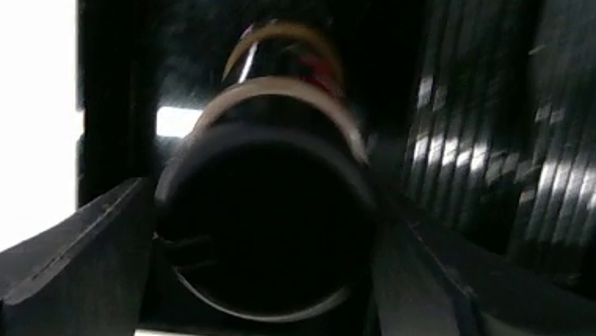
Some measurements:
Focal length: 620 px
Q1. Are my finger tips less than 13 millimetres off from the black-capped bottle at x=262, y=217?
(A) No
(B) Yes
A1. (A) No

